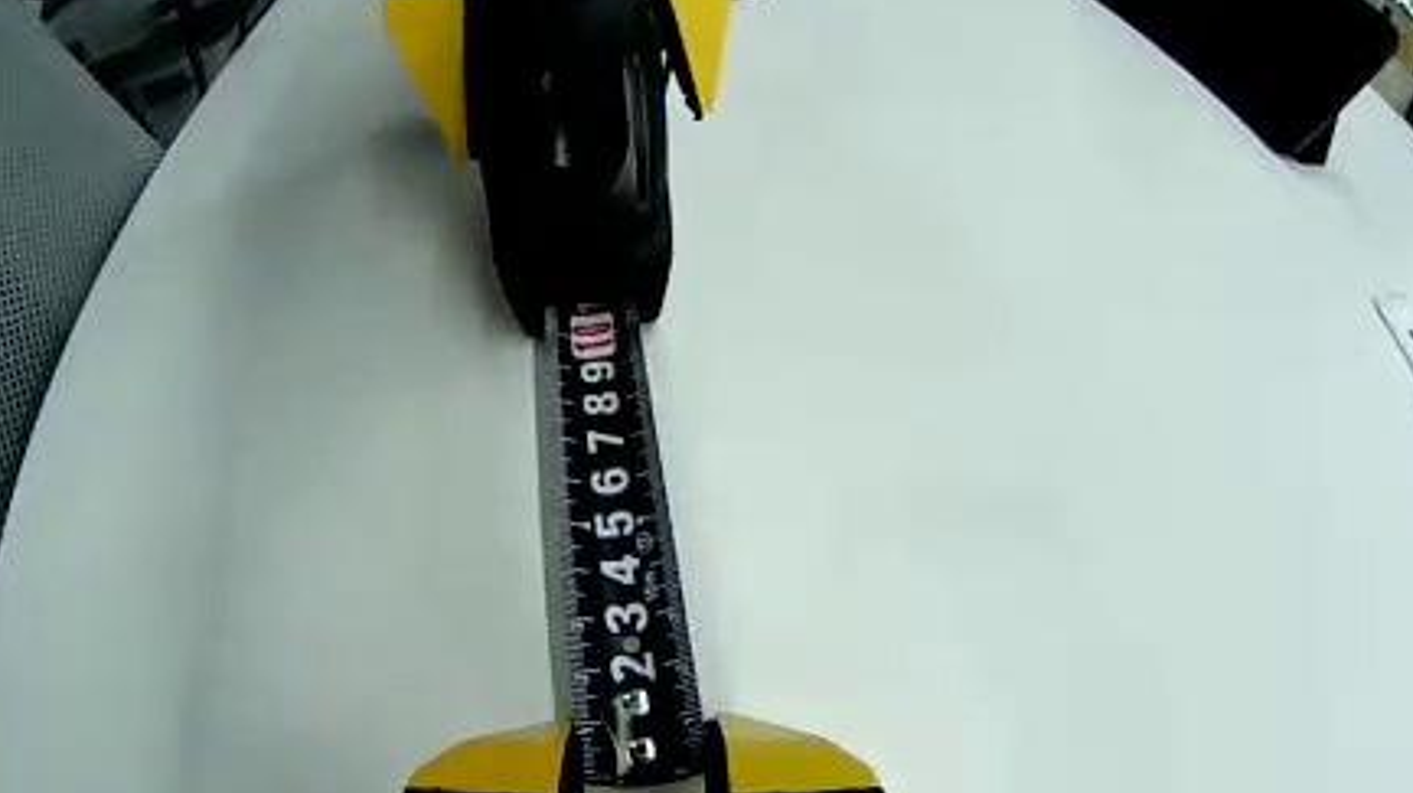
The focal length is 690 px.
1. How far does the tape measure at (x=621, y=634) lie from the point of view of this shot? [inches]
4.7 inches
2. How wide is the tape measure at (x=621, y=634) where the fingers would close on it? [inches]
1.0 inches
